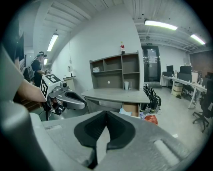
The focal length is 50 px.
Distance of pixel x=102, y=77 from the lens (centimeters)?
106.0
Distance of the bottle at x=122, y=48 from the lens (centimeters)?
67.7
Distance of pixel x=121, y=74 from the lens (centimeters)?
89.3
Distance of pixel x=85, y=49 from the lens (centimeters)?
106.3
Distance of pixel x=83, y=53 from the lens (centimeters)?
110.8
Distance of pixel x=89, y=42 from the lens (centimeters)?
95.9
